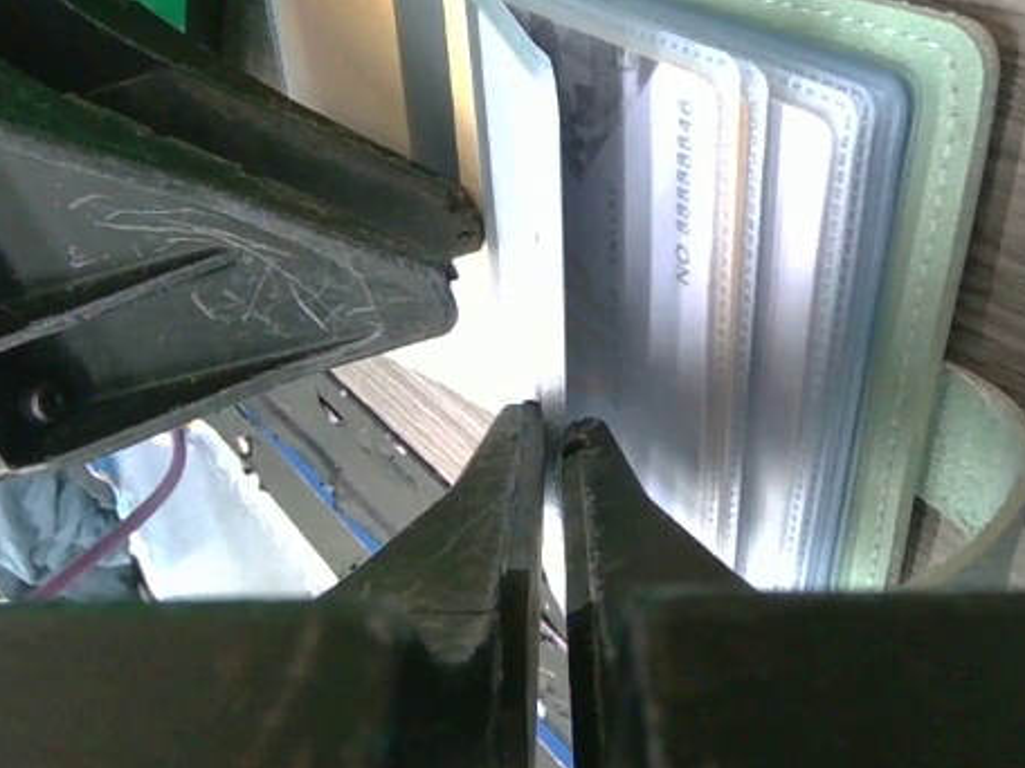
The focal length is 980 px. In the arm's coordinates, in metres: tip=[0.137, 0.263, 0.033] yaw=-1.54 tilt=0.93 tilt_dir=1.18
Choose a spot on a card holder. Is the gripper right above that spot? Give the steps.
Card holder: pixel (947, 439)
Where the gripper would land: (625, 398)
Gap right in the picture ~ 0.050 m
Gap up in the picture ~ 0.016 m (as if seen from straight overhead; perspective puts the point's pixel below the landing spot)
Picture right, in the arm's axes = (cos(yaw), sin(yaw)) = (cos(-1.54), sin(-1.54)) = (0.031, -1.000)
Picture up, in the arm's axes = (-sin(yaw), cos(yaw)) = (1.000, 0.031)
Move = gap right * picture right + gap up * picture up = 0.050 * (0.031, -1.000) + 0.016 * (1.000, 0.031) = (0.018, -0.050) m
Goal = tip + move = (0.137, 0.263) + (0.018, -0.050) = (0.155, 0.213) m
Length of the move = sqrt(0.018**2 + (-0.050)**2) = 0.053 m
Lined up (within 0.02 m)? 0.053 >= 0.02, so no
